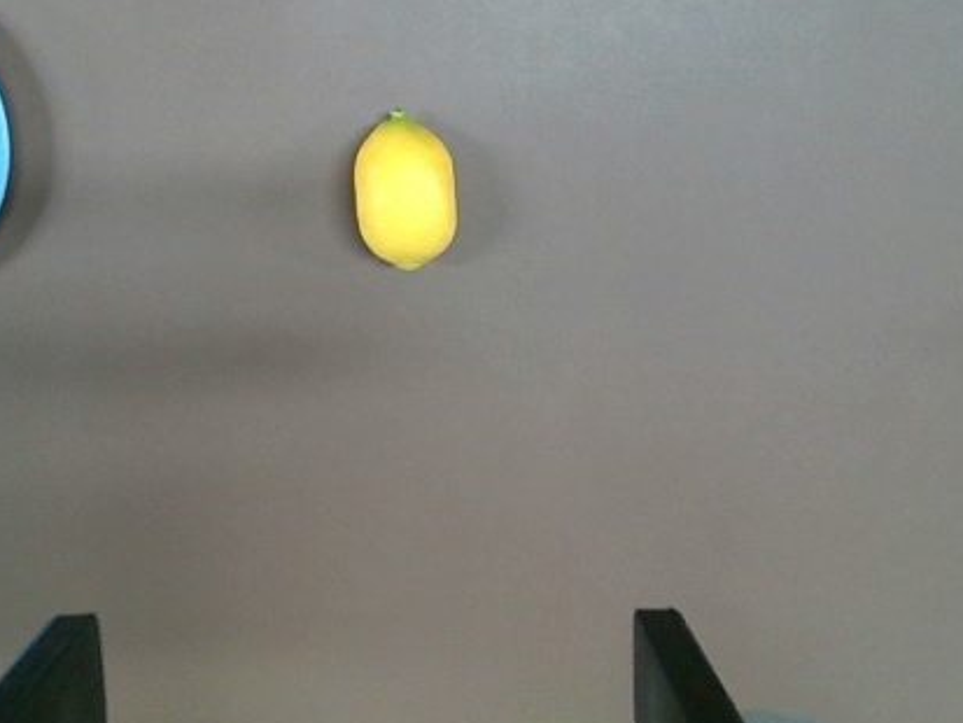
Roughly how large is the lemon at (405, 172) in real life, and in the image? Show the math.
True size ≈ 9.2 cm
Edge pixels: (405, 113), (405, 269)
Apparent size = 269 - 113 = 156 px
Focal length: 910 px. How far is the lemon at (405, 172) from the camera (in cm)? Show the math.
Depth = focal length · true size / apparent size = 910 · 9.2 / 156 = 53.7 cm
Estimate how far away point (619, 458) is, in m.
0.61
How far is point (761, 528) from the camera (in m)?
0.63
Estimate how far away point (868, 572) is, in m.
0.64
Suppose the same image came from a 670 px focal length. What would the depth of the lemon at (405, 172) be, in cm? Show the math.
Depth = focal length · true size / apparent size = 670 · 9.2 / 156 = 39.5 cm
